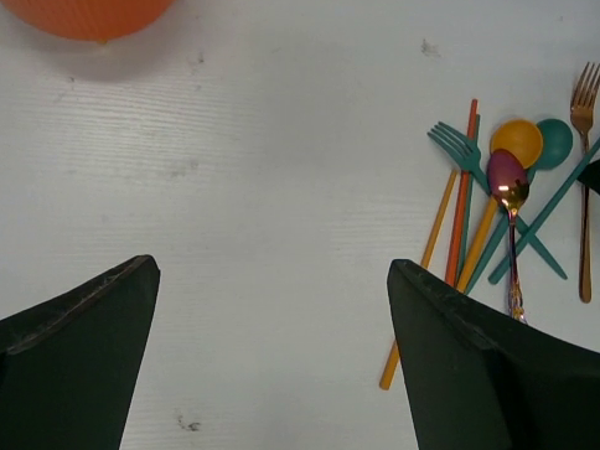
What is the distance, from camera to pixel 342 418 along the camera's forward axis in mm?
378

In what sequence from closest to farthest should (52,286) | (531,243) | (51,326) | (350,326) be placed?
(51,326) < (52,286) < (350,326) < (531,243)

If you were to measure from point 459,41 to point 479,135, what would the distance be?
3.32 inches

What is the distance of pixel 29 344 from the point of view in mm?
81

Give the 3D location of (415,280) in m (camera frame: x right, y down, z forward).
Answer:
(0.029, 0.014, 0.121)

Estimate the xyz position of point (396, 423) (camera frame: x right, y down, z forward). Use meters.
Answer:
(0.076, 0.156, 0.387)

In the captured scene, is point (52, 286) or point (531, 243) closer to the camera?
point (52, 286)

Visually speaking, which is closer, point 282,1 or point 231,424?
point 231,424

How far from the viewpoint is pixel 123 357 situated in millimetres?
122

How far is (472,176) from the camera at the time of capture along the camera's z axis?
41.1 cm

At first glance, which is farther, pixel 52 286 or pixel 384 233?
pixel 384 233

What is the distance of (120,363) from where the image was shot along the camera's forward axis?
0.120 metres

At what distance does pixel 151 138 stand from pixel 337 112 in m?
0.147

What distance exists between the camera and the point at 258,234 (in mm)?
371

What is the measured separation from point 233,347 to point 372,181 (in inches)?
6.66

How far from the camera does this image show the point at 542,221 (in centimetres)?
41.9

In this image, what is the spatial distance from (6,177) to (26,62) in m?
0.085

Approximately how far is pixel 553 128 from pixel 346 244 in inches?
8.16

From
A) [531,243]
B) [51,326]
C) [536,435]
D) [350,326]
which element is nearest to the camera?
[536,435]

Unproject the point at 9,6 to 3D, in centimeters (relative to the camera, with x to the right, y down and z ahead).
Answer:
(-18.6, -14.0, 29.9)

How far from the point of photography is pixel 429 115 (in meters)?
0.408

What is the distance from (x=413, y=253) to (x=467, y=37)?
19.6cm

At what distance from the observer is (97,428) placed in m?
0.106
